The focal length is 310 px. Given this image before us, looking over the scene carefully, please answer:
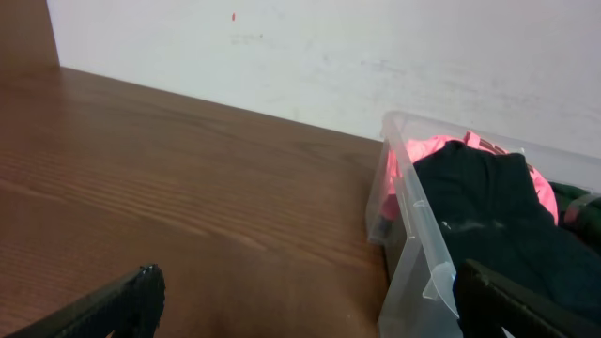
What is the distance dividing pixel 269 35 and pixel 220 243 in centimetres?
38.2

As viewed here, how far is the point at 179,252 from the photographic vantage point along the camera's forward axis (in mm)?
301

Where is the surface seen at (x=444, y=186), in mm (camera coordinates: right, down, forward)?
(131, 15, 280)

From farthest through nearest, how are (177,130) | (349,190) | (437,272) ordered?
(177,130) → (349,190) → (437,272)

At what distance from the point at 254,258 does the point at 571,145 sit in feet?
2.083

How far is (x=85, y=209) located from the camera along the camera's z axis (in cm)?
32.1

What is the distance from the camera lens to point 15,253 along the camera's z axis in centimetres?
26.4

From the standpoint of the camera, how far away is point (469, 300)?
80 millimetres

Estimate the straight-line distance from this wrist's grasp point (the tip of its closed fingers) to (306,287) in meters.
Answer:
0.216

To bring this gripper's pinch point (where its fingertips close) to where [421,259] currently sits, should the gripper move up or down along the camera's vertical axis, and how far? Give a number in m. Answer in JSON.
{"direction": "down", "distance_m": 0.023}

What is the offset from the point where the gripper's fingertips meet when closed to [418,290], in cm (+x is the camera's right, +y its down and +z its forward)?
(7.8, 4.6, 10.6)

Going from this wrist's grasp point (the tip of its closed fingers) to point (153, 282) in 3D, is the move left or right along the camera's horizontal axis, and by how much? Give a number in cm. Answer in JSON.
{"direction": "left", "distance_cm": 4.4}

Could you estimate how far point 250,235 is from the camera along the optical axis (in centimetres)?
33.9

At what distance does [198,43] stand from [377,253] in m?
0.476

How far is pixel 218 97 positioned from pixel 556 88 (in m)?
0.617

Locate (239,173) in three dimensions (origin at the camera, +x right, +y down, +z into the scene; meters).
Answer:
(-0.089, 0.005, 0.434)

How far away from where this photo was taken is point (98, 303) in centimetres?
6.9

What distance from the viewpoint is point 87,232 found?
11.72 inches

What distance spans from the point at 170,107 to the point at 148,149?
0.153 meters

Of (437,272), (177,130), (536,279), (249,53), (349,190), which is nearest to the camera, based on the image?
(437,272)

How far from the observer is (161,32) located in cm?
55.3

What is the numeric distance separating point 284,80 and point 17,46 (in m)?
0.466

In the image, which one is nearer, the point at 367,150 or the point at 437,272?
the point at 437,272

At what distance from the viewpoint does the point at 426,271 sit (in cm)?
18.3

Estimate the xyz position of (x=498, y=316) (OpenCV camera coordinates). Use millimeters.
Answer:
(44, 33, 69)

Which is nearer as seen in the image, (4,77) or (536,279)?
(536,279)

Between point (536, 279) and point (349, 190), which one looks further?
point (349, 190)
